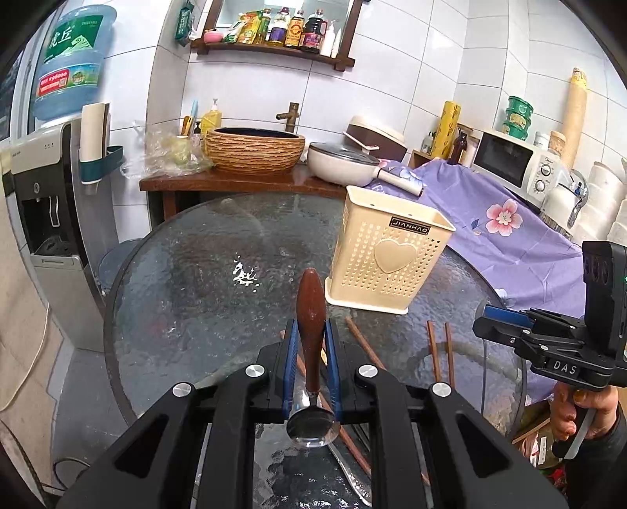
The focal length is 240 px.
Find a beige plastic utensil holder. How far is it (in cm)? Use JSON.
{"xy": [390, 239], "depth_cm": 27.9}
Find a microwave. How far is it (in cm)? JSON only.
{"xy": [497, 161], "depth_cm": 78.7}
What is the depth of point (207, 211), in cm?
51.8
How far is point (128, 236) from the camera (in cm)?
77.2
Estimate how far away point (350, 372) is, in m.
0.077
